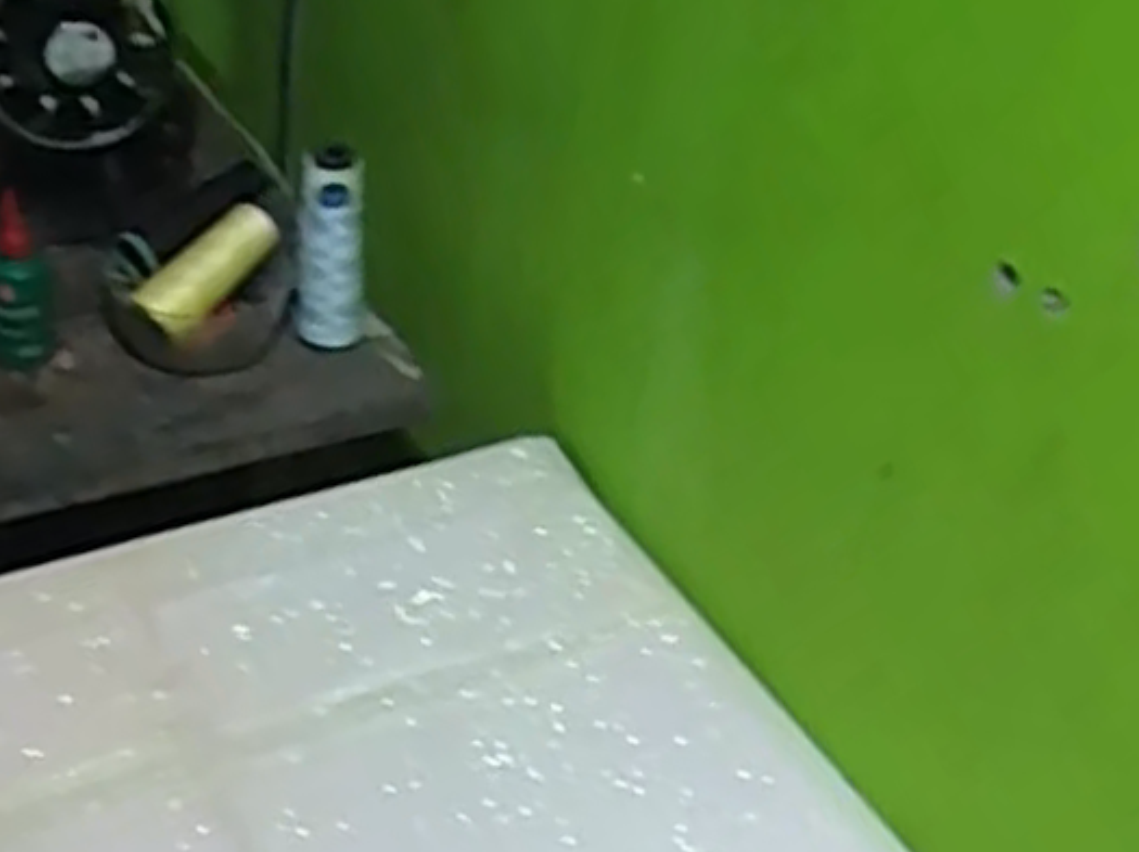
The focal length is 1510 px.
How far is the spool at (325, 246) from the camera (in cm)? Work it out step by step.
Opposite edges: (330, 144), (330, 350)
Real size ≈ 14.2 cm
Size in pixels = 350 - 144 = 206 px
Distance = focal length × real size / size in pixels = 1510 × 14.2 / 206 = 104.1 cm
